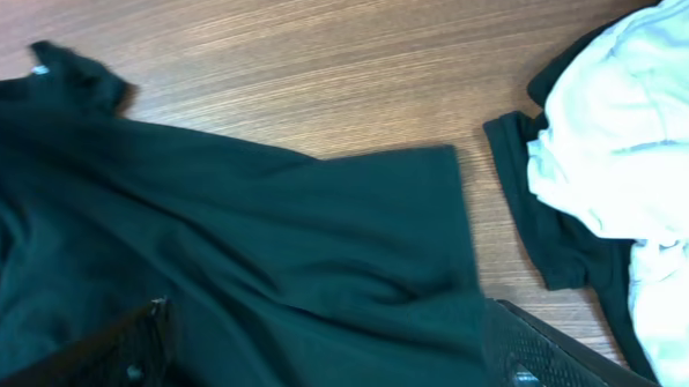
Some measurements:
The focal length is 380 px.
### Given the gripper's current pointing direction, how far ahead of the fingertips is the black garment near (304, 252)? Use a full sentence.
In the gripper's forward direction, the gap from the tips to the black garment near (304, 252) measures 208 mm.

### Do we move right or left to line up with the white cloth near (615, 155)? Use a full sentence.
In this image, the white cloth near (615, 155) sits on the gripper's right.

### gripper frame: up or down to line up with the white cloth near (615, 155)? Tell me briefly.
The gripper should go down.

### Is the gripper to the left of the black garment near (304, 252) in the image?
no

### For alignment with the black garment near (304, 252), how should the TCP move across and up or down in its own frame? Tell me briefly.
The gripper should go 23 mm left and 130 mm down.

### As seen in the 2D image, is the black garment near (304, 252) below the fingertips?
No.

